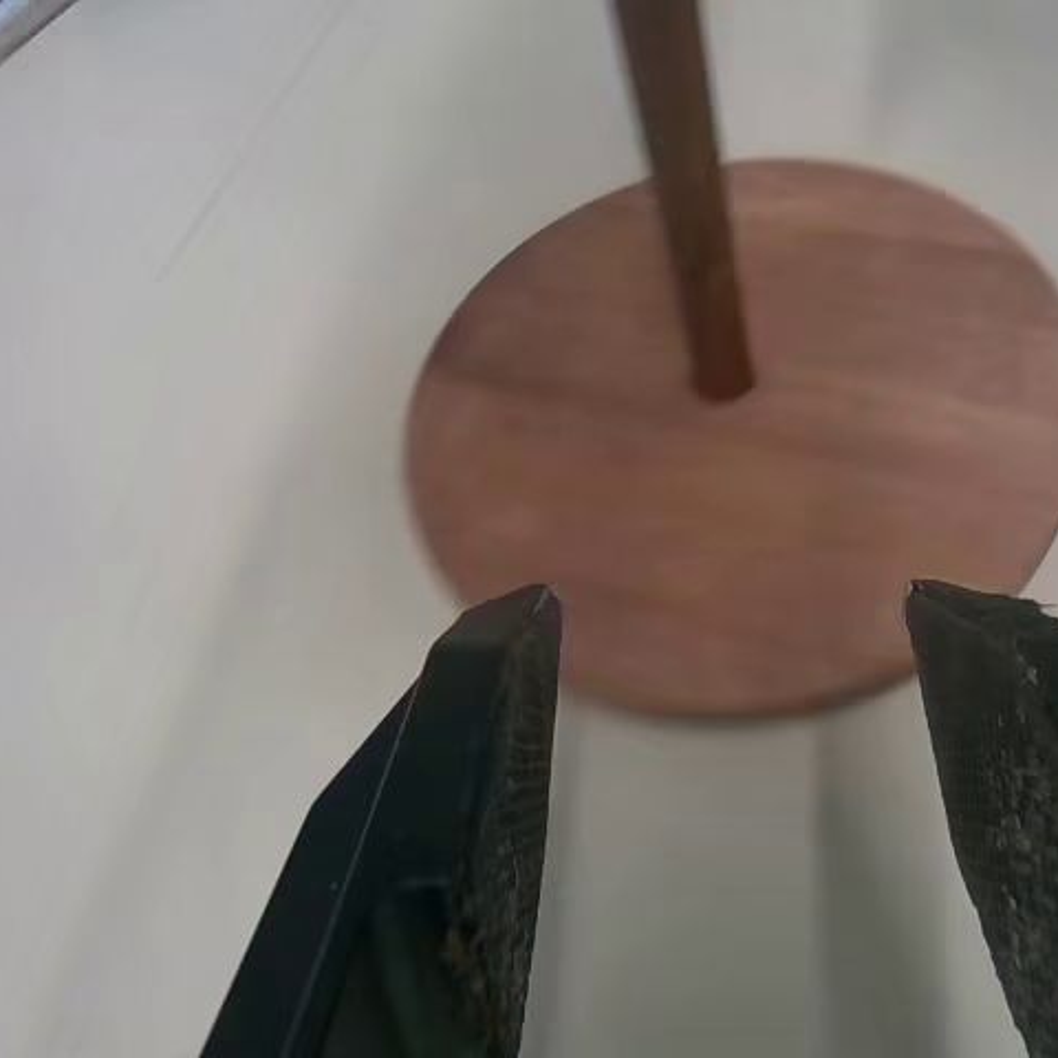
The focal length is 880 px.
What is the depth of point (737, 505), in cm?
16.2
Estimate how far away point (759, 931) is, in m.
0.13
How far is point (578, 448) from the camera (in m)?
0.17
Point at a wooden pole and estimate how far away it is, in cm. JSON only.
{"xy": [671, 126], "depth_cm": 12.1}
